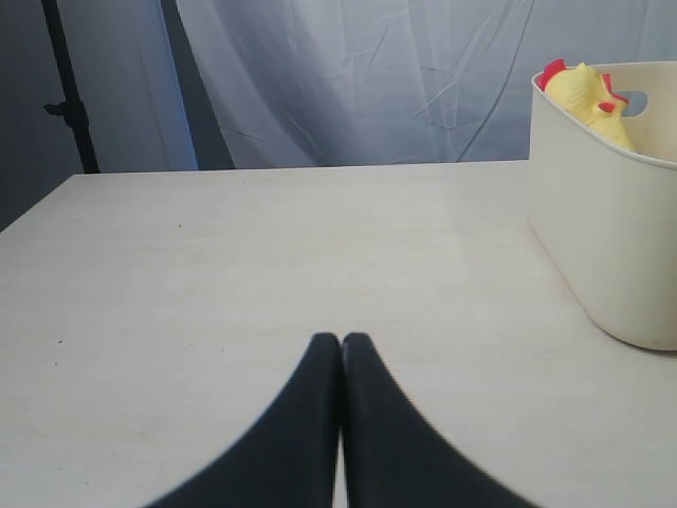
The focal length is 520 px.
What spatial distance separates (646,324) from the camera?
359 mm

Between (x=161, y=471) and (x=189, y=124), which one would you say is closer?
(x=161, y=471)

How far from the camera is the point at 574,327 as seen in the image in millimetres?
403

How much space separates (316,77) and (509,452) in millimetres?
699

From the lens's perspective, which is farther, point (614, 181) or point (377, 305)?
point (377, 305)

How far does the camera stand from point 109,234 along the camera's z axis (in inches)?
22.87

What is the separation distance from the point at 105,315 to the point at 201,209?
0.20 metres

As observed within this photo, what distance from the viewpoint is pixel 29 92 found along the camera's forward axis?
105.2 centimetres

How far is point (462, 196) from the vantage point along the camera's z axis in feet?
2.00

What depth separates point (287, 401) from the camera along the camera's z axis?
0.09 meters

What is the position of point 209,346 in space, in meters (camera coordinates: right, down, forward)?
(-0.100, 0.092, 0.412)

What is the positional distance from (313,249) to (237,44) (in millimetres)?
509

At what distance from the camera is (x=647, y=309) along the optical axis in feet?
1.16

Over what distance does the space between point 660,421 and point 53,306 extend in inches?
18.85

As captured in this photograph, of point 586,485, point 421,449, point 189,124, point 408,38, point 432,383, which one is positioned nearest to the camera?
point 421,449

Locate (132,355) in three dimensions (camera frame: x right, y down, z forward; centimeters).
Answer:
(-15.9, 9.7, 41.0)

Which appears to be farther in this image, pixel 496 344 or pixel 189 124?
pixel 189 124

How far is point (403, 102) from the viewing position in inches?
34.40

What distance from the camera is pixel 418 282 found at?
1.536 feet

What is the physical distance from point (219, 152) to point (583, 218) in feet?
2.57

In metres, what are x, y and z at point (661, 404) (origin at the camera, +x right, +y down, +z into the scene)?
(0.207, 0.111, 0.336)

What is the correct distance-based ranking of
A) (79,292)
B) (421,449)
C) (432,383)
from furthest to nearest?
1. (79,292)
2. (432,383)
3. (421,449)

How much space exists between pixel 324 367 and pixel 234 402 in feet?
0.95
